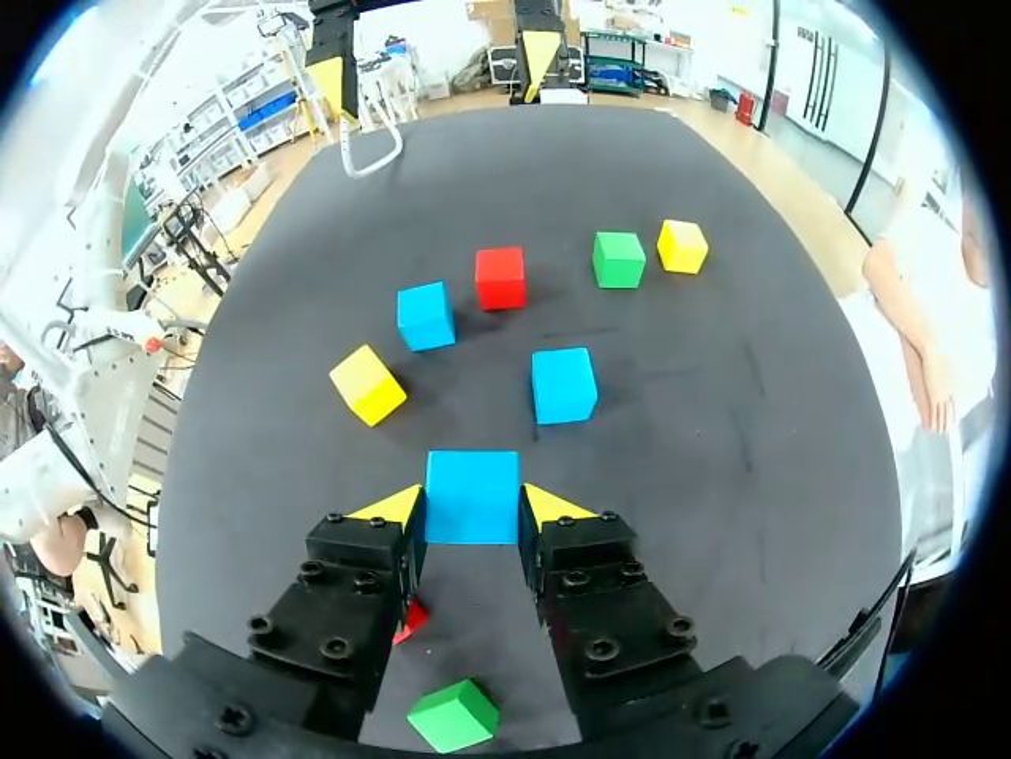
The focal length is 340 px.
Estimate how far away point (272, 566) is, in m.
0.154
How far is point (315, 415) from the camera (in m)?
0.206
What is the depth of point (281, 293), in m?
0.276
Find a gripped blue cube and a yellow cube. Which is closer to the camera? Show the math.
Gripped blue cube: at (471, 486), depth: about 9.5 cm
Yellow cube: at (364, 380), depth: about 17.7 cm
Comparison: 9.5 < 17.7
Closer to the camera: gripped blue cube
